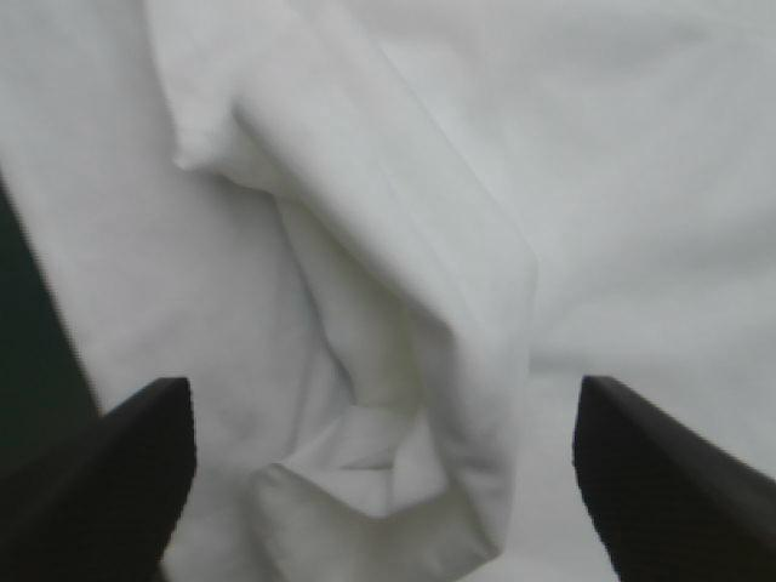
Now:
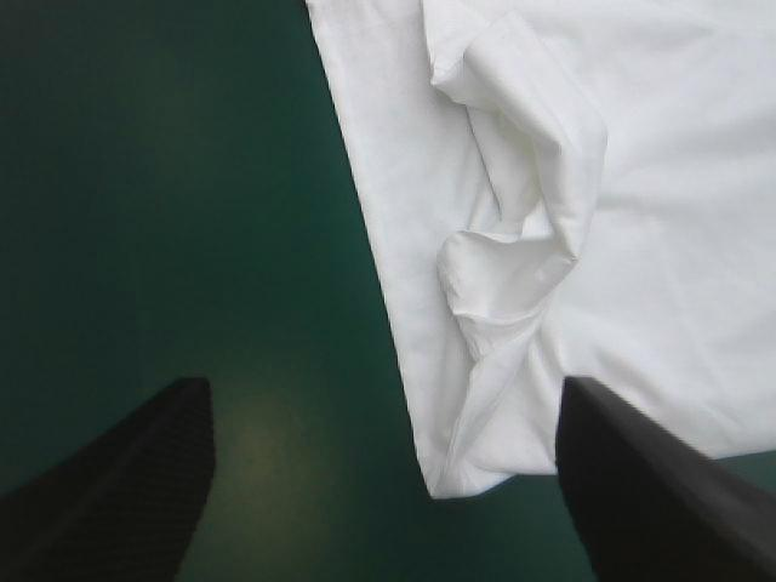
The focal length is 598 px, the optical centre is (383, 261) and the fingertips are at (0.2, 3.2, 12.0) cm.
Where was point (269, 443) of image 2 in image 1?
out of view
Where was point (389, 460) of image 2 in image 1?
out of view
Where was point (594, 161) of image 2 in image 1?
[519, 341]
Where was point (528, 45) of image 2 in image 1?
[367, 81]
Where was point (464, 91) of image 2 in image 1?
[254, 172]
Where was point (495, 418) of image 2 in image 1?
out of view
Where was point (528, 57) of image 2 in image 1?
[372, 115]
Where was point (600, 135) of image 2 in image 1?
[526, 277]
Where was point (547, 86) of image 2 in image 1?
[417, 190]
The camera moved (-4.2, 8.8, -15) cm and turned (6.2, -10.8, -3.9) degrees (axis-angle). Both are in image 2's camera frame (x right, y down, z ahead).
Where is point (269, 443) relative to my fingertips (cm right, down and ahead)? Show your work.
Match in image 1: out of view, so can't triangulate
Depth by eye: about 34.8 cm
Right of the camera = (x - centre x) * depth / focal length = (269 - 383) * 34.8 / 598 = -6.6 cm
Down from the camera = (y - centre y) * depth / focal length = (443 - 261) * 34.8 / 598 = 10.6 cm
From the fingertips = (right, down, depth) - fingertips = (-6.6, 10.6, 34.8) - (0.2, 3.2, 12.0) = (-6.8, 7.4, 22.8) cm
Is that point where the fingertips would close? no
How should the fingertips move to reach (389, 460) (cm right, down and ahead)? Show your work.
Match in image 1: out of view, so can't triangulate
Depth by eye: about 33.5 cm
Right of the camera = (x - centre x) * depth / focal length = (389 - 383) * 33.5 / 598 = 0.3 cm
Down from the camera = (y - centre y) * depth / focal length = (460 - 261) * 33.5 / 598 = 11.1 cm
From the fingertips = (right, down, depth) - fingertips = (0.3, 11.1, 33.5) - (0.2, 3.2, 12.0) = (0.1, 7.9, 21.5) cm
Is that point where the fingertips would close? no
